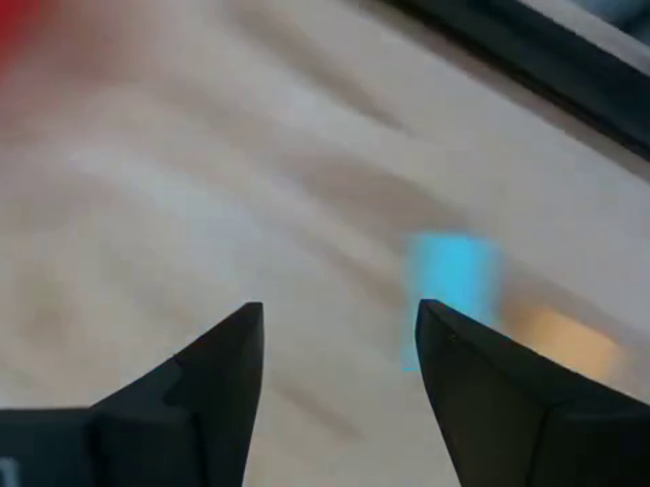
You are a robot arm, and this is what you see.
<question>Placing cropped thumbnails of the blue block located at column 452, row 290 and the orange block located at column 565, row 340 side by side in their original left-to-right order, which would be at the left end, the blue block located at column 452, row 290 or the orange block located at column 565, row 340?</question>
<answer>The blue block.</answer>
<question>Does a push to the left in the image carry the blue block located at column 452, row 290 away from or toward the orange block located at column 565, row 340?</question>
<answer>Away from.</answer>
